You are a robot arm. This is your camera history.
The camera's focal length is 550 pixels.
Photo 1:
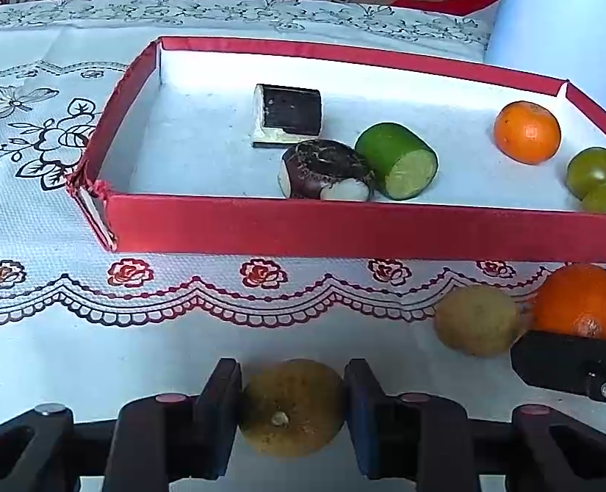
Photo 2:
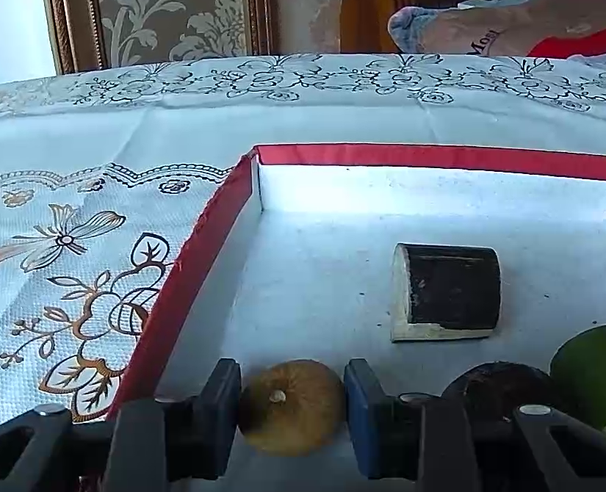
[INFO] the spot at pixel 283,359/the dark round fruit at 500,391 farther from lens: The spot at pixel 283,359
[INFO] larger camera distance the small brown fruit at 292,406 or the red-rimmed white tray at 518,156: The red-rimmed white tray
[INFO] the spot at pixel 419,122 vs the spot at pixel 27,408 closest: The spot at pixel 27,408
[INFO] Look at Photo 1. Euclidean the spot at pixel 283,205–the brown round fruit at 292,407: 90 mm
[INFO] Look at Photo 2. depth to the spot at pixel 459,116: 380 mm
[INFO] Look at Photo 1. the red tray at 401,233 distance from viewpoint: 223 mm
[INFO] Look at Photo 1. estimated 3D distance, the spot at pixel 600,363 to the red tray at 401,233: 103 mm
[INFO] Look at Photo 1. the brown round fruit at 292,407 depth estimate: 133 mm
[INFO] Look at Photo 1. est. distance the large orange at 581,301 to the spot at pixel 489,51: 408 mm
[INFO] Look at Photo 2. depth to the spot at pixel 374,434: 104 mm
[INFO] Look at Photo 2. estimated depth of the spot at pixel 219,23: 906 mm
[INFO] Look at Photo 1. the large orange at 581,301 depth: 164 mm
